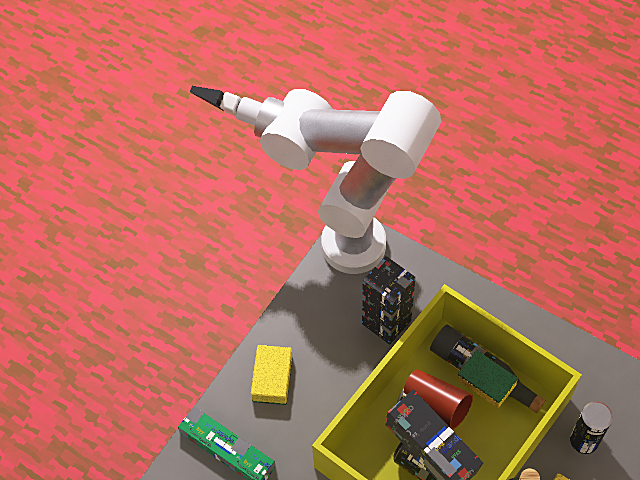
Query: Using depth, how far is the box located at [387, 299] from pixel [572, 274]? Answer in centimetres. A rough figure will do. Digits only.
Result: 105
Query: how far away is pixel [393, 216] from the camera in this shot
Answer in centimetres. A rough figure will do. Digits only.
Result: 301
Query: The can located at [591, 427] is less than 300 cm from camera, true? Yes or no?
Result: yes
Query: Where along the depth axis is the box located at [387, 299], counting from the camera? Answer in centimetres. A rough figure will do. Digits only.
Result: 201
